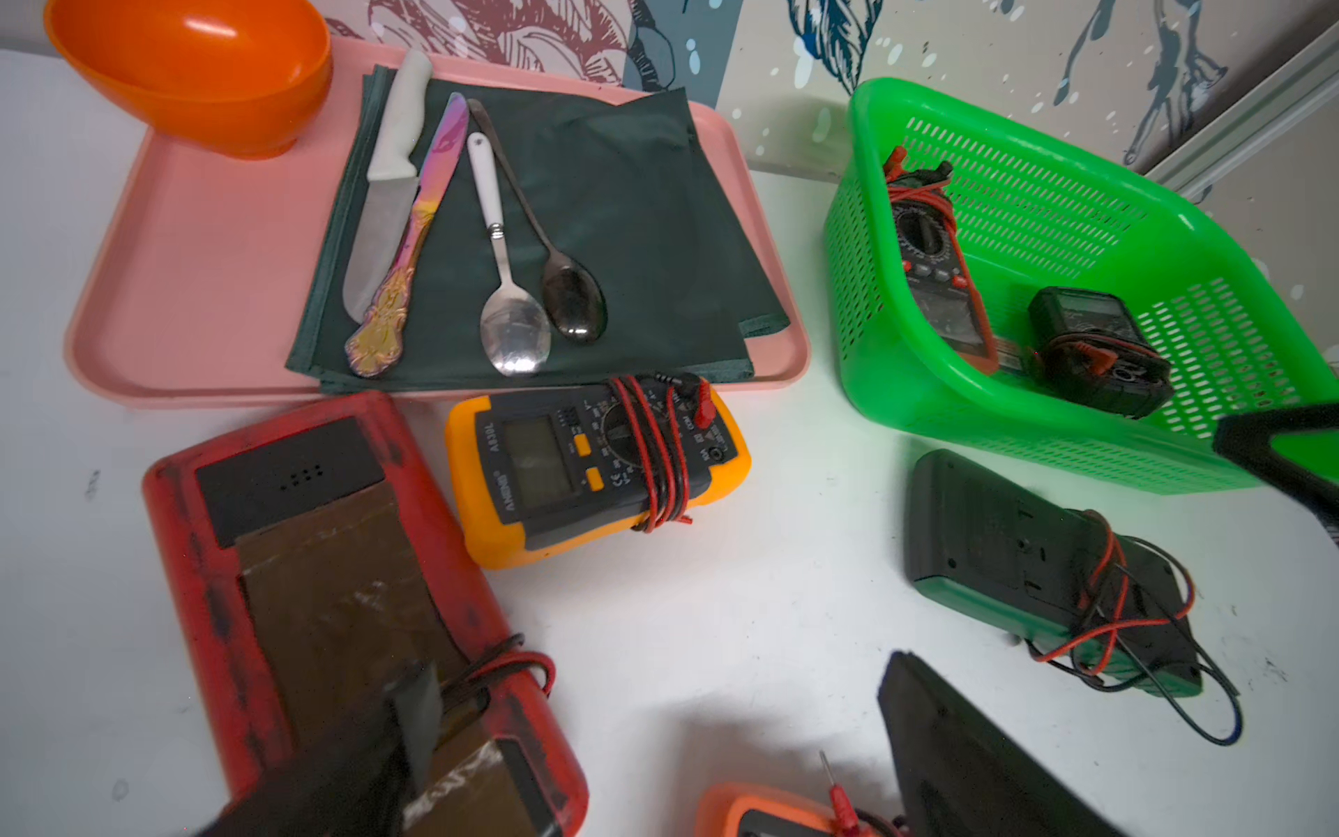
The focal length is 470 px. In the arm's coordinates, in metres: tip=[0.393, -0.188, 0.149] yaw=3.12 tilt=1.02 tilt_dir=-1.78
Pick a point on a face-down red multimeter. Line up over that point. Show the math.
Face-down red multimeter: at (327, 580)
Where the gripper would land: (574, 689)
Error right in the image ≈ -0.096 m
Error up in the image ≈ 0.031 m
Image right, in the arm's axes = (cos(yaw), sin(yaw)) = (cos(3.12), sin(3.12)) = (-1.000, 0.022)
Image up, in the arm's axes = (-sin(yaw), cos(yaw)) = (-0.022, -1.000)
Move = error right × image right + error up × image up = -0.096 × (-1.000, 0.022) + 0.031 × (-0.022, -1.000) = (0.095, -0.033) m
New position = tip + move = (0.393, -0.188) + (0.095, -0.033) = (0.488, -0.221) m
Length of the move = √(0.095² + (-0.033)²) = 0.101 m
Lined up already (within 0.02 m)? 0.101 ≥ 0.02, so no
